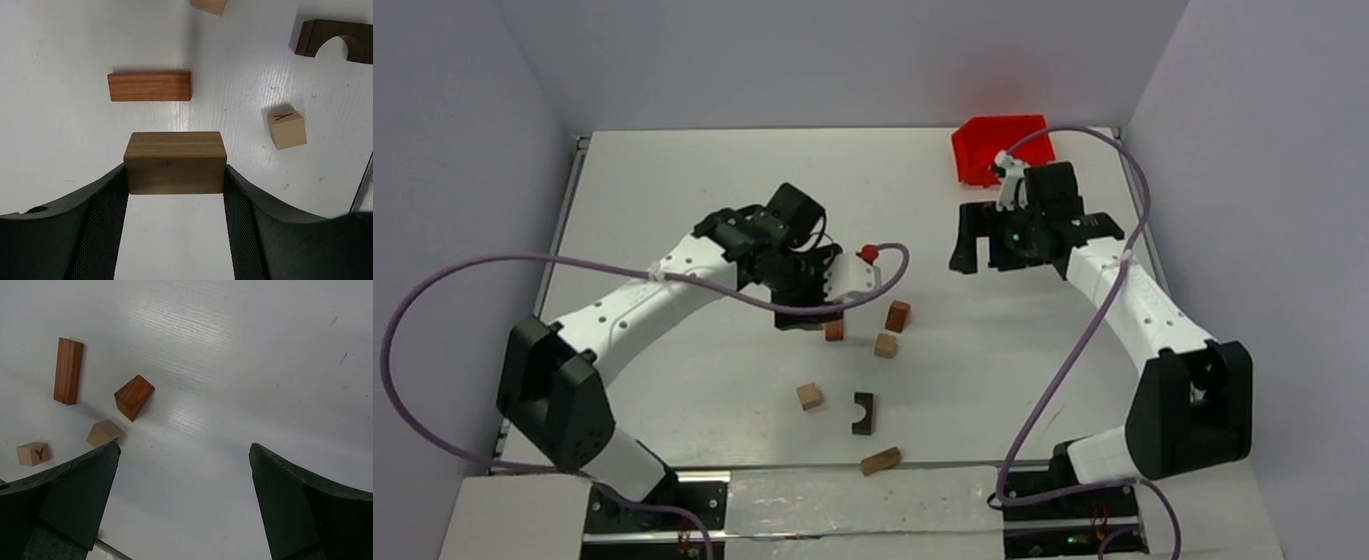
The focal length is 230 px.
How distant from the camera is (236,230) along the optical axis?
0.340 ft

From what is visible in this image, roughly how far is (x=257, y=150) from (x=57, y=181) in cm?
28.5

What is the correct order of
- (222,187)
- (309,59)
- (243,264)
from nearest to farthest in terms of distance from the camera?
(243,264) < (222,187) < (309,59)

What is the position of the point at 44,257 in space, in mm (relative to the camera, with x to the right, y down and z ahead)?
(-38, 32, 61)

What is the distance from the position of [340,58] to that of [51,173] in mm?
384

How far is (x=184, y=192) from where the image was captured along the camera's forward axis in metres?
0.141

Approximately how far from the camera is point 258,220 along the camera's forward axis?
72 millimetres

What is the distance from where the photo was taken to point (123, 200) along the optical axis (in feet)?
0.428

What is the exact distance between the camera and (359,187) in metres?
0.274

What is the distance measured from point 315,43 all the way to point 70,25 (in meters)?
0.243

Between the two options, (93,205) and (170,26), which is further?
(170,26)

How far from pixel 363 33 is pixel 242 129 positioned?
135mm

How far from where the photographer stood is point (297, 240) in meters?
0.048

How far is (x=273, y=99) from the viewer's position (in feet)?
0.804

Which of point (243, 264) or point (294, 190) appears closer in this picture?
point (243, 264)

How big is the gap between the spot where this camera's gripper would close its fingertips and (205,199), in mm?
177

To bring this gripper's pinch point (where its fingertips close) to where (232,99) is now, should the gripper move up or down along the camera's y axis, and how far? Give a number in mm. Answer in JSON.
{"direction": "up", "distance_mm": 64}

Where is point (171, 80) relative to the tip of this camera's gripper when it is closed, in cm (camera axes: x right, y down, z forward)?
(-0.9, -8.1, 8.8)

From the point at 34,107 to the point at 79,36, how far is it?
113 millimetres

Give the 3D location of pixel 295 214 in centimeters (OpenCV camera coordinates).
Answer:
(3.5, 2.3, 7.2)

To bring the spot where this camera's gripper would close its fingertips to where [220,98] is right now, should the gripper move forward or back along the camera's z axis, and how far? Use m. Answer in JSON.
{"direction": "forward", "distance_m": 0.103}

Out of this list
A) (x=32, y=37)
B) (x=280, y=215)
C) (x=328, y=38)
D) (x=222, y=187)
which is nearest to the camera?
(x=280, y=215)

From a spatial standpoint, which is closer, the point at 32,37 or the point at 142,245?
the point at 32,37

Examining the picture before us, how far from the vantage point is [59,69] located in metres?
0.263

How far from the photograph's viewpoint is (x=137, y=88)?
0.245 m

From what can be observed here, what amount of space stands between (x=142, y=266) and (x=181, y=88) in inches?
12.33

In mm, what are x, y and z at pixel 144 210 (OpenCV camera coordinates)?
(-61, 102, 334)
